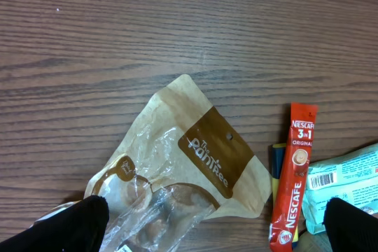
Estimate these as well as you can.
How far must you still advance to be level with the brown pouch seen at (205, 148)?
10.7 cm
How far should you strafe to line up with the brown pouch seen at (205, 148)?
left: 1.1 cm
